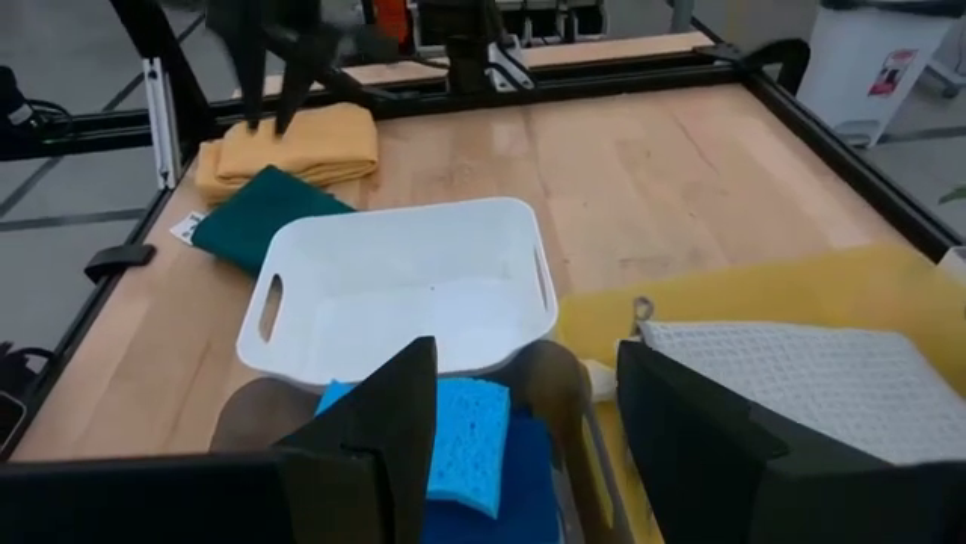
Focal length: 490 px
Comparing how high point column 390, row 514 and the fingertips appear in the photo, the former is lower.
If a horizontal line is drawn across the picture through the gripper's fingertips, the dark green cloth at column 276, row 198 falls above it.
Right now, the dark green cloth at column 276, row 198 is 0.45 m from the gripper tips.
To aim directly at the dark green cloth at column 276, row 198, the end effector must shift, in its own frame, down.
